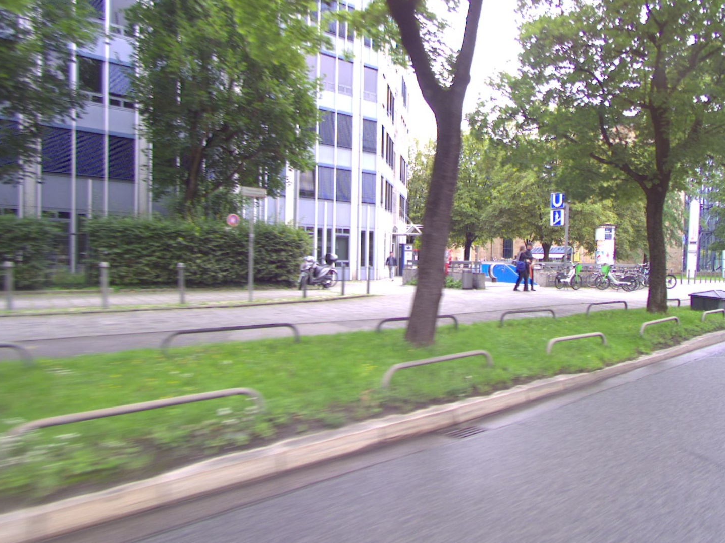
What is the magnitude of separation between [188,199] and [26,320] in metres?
10.4

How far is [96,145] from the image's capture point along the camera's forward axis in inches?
894

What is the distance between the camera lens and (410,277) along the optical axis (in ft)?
76.3

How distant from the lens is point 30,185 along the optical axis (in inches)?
847

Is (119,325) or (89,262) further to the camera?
(89,262)

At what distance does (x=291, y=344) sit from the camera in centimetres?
721

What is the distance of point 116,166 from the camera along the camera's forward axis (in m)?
28.0

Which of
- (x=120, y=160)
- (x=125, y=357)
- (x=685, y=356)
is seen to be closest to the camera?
(x=125, y=357)

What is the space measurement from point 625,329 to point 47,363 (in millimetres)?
9700

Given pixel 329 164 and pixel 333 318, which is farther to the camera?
pixel 329 164

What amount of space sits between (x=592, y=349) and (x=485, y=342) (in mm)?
1668

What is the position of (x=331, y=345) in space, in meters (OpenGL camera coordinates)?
(-0.44, -1.02, -7.22)

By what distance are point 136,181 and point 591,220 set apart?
30.8 m

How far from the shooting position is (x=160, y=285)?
1611 centimetres

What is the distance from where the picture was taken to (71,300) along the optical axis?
11918 millimetres

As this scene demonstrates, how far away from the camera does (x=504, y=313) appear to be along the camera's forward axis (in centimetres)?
1185

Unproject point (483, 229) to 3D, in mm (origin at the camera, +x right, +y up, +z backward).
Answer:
(12008, 3983, -48597)

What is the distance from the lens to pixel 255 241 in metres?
17.3

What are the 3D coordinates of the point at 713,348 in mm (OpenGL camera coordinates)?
(6537, -1383, -8859)

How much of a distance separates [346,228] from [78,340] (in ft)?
75.9

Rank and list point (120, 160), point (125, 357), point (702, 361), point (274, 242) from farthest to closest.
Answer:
point (120, 160) > point (274, 242) > point (702, 361) > point (125, 357)

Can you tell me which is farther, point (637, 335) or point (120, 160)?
point (120, 160)

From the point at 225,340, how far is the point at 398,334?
99.2 inches
